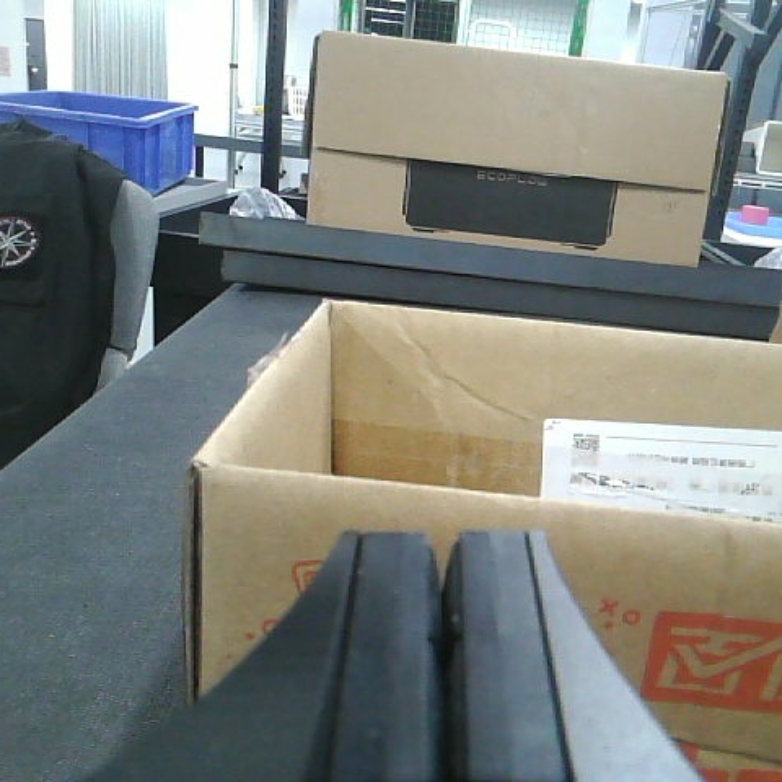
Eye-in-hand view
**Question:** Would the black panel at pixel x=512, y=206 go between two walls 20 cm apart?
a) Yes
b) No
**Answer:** a)

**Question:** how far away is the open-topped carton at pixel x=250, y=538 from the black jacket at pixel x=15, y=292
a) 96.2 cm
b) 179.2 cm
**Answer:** a)

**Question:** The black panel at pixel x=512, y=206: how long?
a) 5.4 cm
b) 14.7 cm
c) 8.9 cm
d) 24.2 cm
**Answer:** d)

